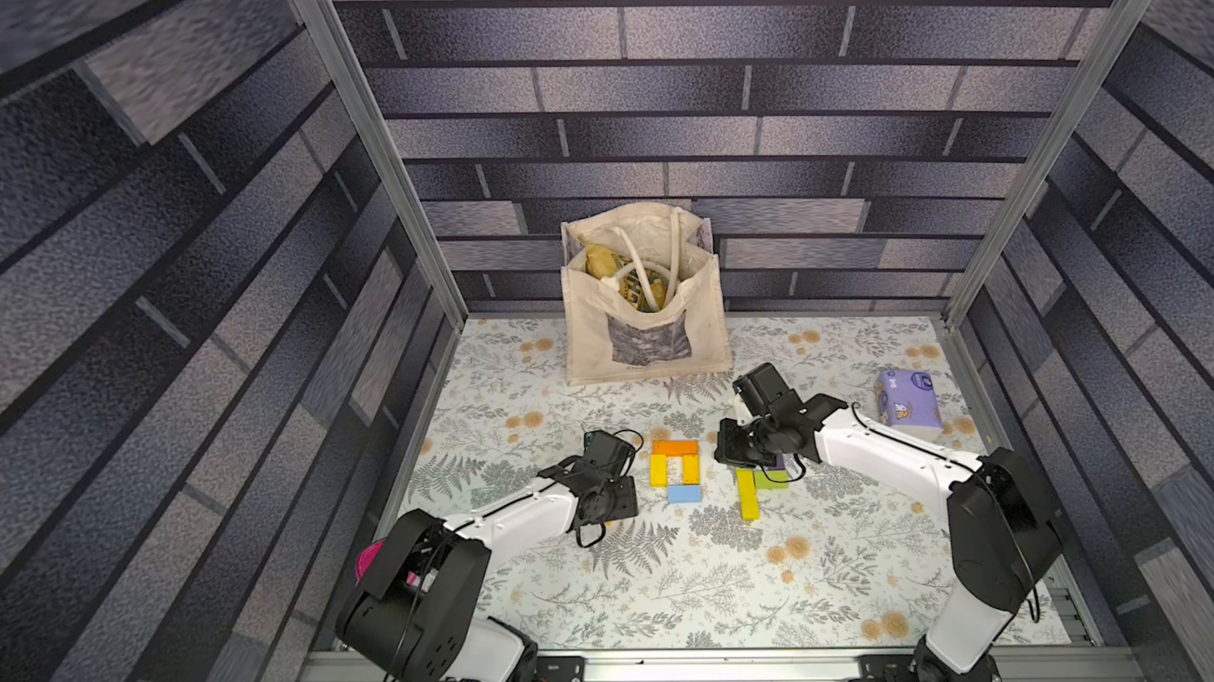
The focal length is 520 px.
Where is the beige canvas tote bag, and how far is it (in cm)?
(644, 288), 97.4 cm
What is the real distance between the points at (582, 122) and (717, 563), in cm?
80.5
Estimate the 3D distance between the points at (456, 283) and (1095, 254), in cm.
124.9
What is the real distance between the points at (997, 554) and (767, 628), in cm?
44.6
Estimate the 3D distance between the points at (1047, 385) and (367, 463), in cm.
124.1
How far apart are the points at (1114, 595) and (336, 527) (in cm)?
124.0
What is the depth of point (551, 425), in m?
1.044
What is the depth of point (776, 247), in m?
1.137
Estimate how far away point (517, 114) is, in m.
0.906
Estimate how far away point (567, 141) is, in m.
0.952
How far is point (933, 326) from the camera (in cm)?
122.4
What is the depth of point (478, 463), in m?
0.985
